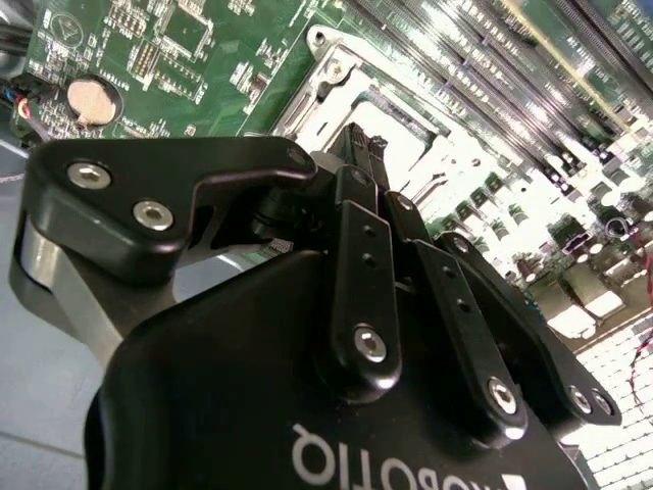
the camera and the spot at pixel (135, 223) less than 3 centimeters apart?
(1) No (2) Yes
1
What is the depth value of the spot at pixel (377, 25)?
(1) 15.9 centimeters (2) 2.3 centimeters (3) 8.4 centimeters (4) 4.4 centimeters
1
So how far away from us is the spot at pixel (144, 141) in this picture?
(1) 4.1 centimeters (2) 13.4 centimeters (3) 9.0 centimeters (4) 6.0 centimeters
3
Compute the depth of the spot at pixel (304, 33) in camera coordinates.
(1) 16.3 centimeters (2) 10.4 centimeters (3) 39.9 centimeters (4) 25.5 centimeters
1
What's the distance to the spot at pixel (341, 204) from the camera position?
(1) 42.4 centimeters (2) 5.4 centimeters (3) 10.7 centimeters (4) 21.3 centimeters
3
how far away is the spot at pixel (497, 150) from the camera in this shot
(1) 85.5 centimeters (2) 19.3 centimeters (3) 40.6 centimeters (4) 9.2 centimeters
2
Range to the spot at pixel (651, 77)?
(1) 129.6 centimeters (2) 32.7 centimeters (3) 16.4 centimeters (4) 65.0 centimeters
3
